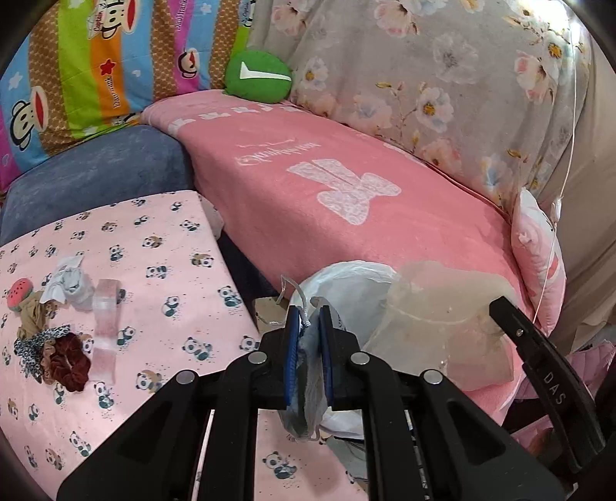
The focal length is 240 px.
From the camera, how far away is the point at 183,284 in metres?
0.303

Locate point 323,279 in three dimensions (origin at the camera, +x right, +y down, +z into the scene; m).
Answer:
(0.021, 0.041, 0.331)

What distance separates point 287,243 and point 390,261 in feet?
0.698

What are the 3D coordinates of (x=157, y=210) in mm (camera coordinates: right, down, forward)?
(-298, -79, 393)

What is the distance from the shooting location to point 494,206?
0.724m

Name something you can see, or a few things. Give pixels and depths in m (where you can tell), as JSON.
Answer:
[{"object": "dark red scrunchie", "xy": [71, 366]}, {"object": "gray rag", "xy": [71, 283]}, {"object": "watermelon-shaped toy", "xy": [17, 295]}, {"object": "white-lined trash bin", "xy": [347, 276], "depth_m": 0.367}, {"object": "panda-print table", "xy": [162, 270], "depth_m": 0.307}, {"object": "crumpled gray face mask", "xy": [306, 389], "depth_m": 0.111}]

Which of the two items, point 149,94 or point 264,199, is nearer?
point 264,199

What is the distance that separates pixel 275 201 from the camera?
46.3 centimetres

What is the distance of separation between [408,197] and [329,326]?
1.858ft

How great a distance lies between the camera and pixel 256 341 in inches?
10.91

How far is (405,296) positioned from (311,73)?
1.138 m

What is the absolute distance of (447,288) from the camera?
0.167 m

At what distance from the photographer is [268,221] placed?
0.497 metres

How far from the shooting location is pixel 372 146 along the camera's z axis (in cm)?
81.3

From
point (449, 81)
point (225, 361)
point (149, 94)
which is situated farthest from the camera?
point (149, 94)

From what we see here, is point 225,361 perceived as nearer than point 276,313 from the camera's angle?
Yes

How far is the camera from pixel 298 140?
2.236 ft

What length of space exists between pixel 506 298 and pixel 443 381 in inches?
4.88
